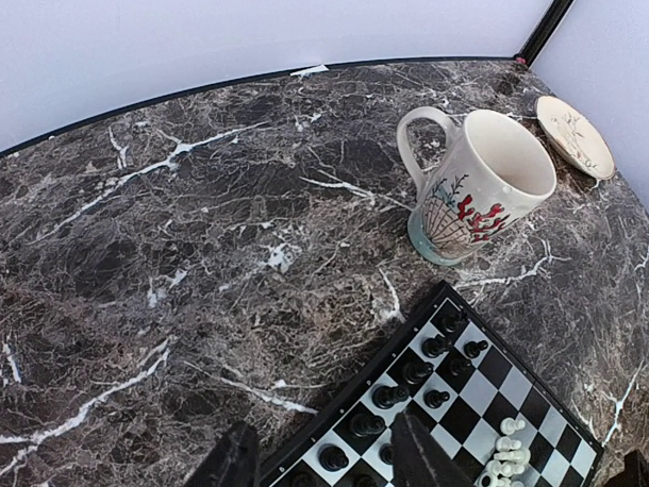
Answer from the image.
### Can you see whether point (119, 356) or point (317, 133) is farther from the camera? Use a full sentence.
Ranking point (119, 356) and point (317, 133) by depth, the farther comes out as point (317, 133).

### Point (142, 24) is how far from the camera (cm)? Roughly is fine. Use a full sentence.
The scene depth at point (142, 24) is 31 cm.

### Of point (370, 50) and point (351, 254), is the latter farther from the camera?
no

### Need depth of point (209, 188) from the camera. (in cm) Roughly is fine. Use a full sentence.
From where the picture was taken, point (209, 188) is about 35 cm away.

